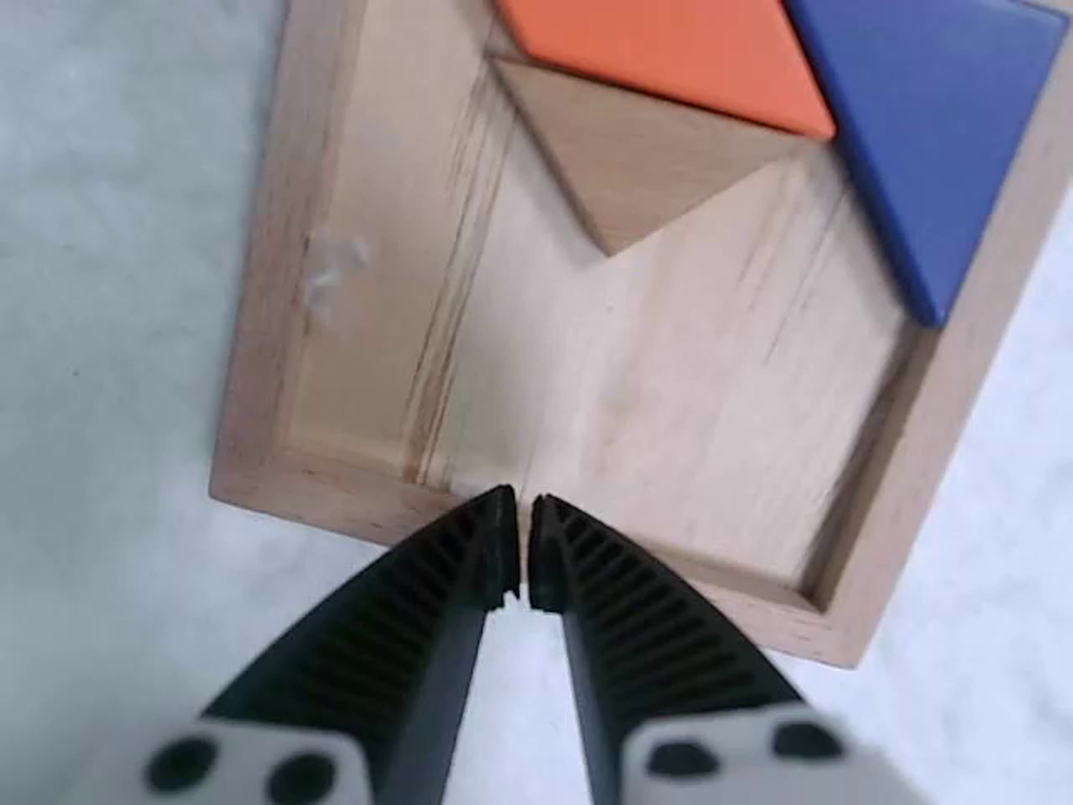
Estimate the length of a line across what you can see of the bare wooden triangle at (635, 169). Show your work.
True span ≈ 2.6 cm
Edge pixels: (612, 253), (655, 100)
Span in the image = √((655 − 612)² + (253 − 100)²) = 159 px
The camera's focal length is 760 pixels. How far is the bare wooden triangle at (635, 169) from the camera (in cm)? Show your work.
Depth = focal length × true span ÷ span in the image = 760 × 2.6 ÷ 159 = 12.4 cm
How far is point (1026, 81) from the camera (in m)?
0.12
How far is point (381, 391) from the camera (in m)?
0.14
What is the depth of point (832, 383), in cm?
14.1
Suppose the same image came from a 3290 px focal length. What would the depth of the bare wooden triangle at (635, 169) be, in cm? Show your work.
Depth = focal length × true span ÷ span in the image = 3290 × 2.6 ÷ 159 = 53.8 cm
